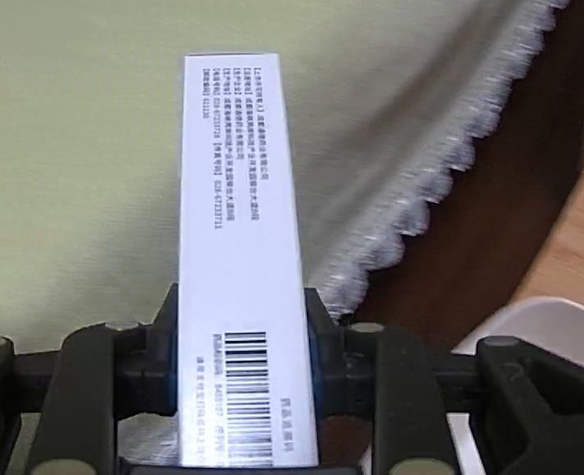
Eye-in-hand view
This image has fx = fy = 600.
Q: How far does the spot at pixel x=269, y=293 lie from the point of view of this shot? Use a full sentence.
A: The camera sees the spot at pixel x=269, y=293 at a depth of 103 mm.
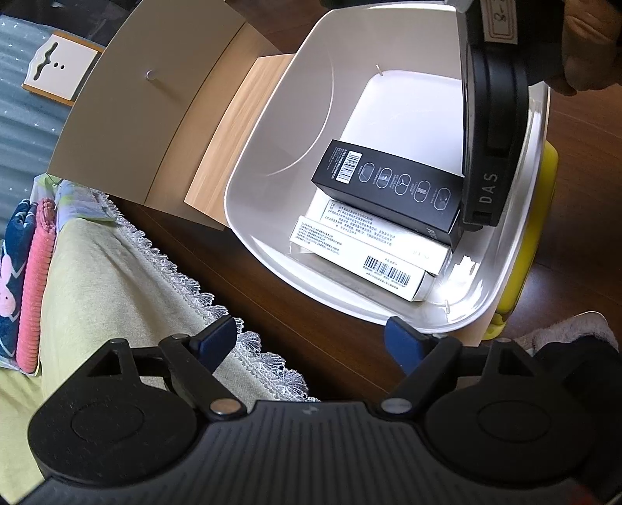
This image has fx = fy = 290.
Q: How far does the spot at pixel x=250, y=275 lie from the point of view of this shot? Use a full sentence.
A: The camera sees the spot at pixel x=250, y=275 at a depth of 650 mm.
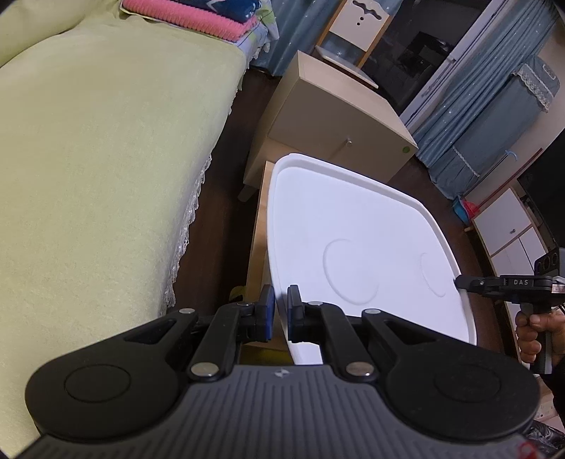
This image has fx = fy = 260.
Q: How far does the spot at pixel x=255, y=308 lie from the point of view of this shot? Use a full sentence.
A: The camera sees the spot at pixel x=255, y=308 at a depth of 110 mm.
